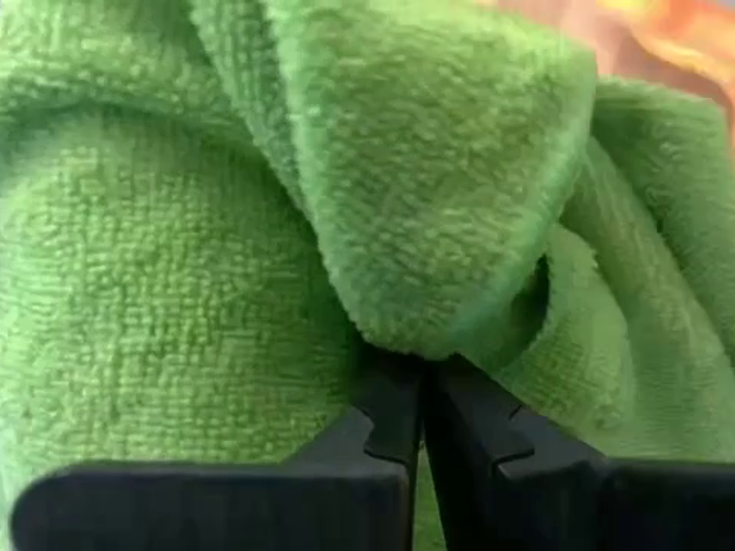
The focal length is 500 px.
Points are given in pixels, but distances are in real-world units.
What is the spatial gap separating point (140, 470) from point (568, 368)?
90 mm

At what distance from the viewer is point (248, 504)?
0.113 ft

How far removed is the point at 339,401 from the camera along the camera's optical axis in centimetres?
9.4

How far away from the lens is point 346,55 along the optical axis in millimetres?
75

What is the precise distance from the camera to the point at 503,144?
0.271ft

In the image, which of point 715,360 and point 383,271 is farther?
point 715,360

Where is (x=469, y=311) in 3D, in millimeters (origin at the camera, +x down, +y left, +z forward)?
(6, -18, 85)

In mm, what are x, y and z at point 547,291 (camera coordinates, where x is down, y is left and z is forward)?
(3, -37, 100)

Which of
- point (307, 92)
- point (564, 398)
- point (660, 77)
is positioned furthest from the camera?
point (660, 77)

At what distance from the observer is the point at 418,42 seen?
77 mm

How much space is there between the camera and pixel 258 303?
0.09 metres

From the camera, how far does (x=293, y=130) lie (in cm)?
8.0

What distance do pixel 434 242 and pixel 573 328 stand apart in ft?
0.14

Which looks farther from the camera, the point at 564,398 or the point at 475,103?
the point at 564,398

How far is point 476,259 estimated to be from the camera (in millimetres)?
83

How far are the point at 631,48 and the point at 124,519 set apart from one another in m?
0.23

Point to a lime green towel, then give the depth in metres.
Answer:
(343, 199), 0.080 metres

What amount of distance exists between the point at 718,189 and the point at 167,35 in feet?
0.38
